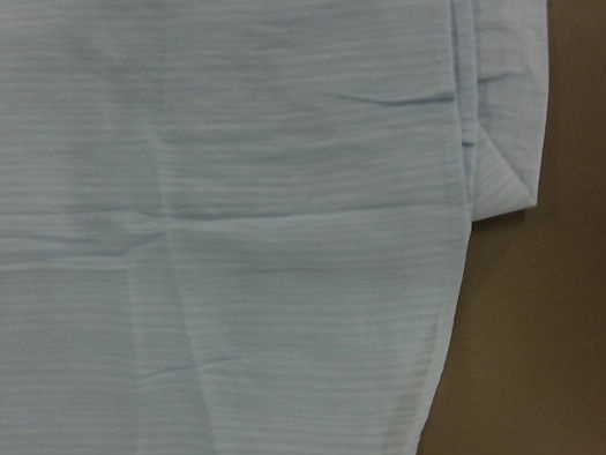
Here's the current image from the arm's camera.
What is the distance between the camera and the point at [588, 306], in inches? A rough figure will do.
about 10 inches
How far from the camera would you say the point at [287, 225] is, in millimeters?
about 277 millimeters
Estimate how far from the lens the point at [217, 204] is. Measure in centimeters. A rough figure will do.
about 28 centimeters
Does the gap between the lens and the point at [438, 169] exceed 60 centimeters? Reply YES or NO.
NO
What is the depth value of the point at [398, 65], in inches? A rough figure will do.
about 11 inches
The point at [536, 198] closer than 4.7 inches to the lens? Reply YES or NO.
NO
